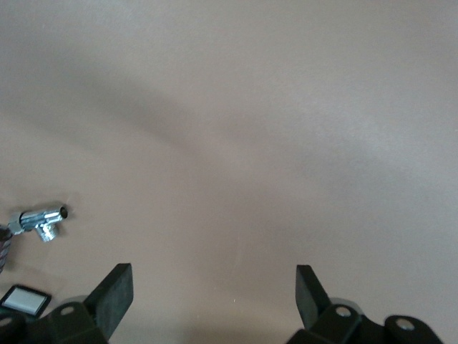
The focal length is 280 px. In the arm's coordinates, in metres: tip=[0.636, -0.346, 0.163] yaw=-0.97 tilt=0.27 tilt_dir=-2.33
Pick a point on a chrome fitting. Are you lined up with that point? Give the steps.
Chrome fitting: at (41, 221)
Going straight down, the gripper lands at: (213, 179)
Gap right in the picture ≈ -0.196 m
Gap up in the picture ≈ -0.037 m
Picture right, in the arm's axes = (cos(yaw), sin(yaw)) = (cos(-0.97), sin(-0.97)) = (0.565, -0.825)
Picture up, in the arm's axes = (-sin(yaw), cos(yaw)) = (0.825, 0.565)
Move = gap right × picture right + gap up × picture up = -0.196 × (0.565, -0.825) + (-0.037) × (0.825, 0.565) = (-0.141, 0.141) m
Target = tip + move = (0.636, -0.346) + (-0.141, 0.141) = (0.495, -0.205) m
Length of the move = √((-0.141)² + 0.141²) = 0.199 m
Lined up (within 0.02 m)? 0.199 ≥ 0.02, so no
